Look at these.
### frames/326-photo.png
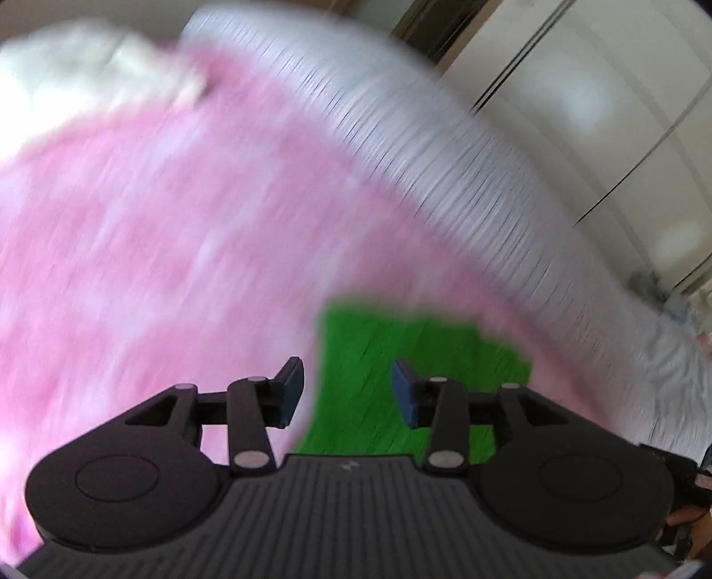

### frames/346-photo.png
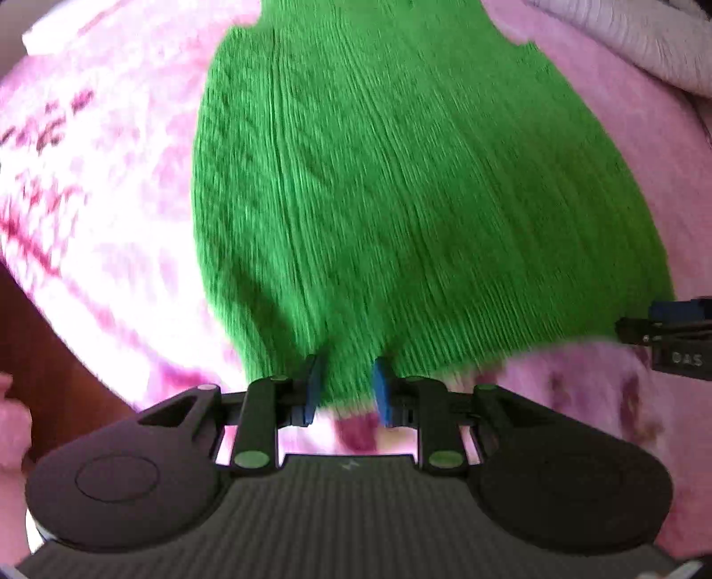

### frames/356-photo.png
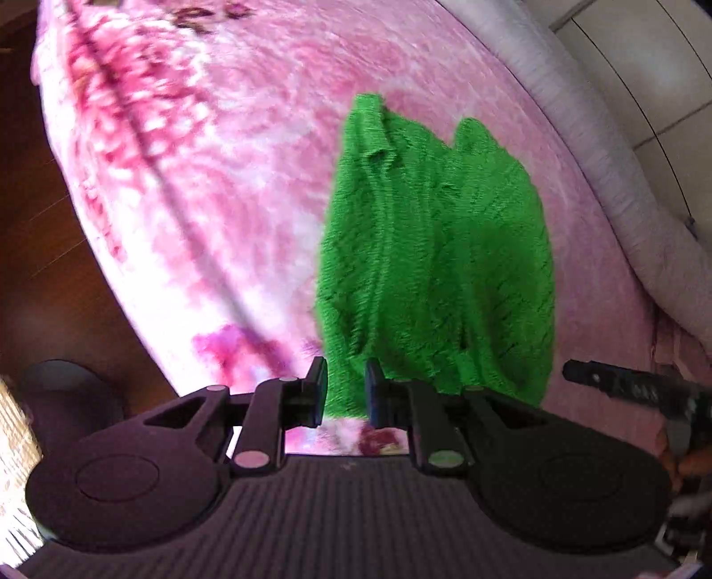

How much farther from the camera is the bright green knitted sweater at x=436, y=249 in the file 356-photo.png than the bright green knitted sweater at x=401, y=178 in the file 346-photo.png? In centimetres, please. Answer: 5.1
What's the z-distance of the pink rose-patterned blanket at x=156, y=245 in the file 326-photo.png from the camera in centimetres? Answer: 24.6
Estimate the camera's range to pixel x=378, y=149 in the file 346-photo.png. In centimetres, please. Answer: 21.2
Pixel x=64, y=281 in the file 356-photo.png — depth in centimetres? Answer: 51.6
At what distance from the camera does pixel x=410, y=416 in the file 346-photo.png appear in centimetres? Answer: 9.8
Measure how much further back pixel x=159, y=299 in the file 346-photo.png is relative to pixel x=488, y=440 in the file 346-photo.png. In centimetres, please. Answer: 10.7
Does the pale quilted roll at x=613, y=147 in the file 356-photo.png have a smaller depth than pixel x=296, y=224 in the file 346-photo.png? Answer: No.
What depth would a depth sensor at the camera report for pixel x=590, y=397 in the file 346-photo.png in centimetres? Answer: 17.2
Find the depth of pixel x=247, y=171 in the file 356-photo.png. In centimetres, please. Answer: 22.3
